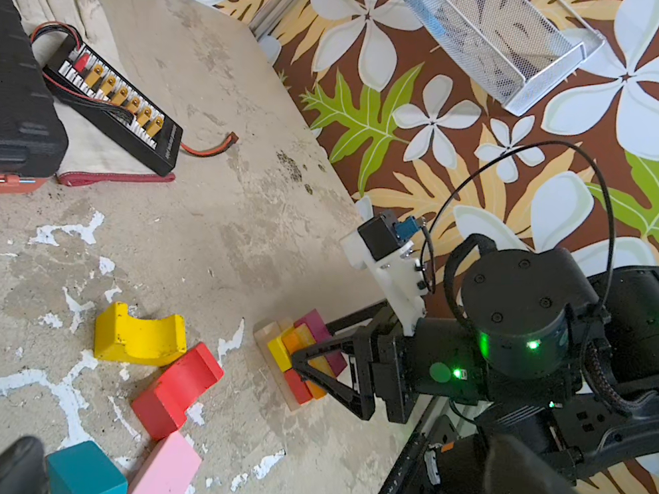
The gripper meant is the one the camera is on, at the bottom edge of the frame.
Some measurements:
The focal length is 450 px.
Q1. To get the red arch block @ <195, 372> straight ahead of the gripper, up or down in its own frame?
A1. Down

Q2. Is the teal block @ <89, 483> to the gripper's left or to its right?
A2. Left

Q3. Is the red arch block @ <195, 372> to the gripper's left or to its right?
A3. Left

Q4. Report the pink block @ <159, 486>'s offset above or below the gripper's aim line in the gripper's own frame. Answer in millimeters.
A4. 181 mm down

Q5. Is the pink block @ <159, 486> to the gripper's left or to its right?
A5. Left

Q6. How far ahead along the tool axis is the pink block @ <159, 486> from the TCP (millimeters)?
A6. 117 mm

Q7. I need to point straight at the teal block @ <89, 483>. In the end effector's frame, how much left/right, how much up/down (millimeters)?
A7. 95 mm left and 147 mm down

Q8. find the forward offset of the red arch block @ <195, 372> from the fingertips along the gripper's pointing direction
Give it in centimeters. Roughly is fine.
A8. 19 cm

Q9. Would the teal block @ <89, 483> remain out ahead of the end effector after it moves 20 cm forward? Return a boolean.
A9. False

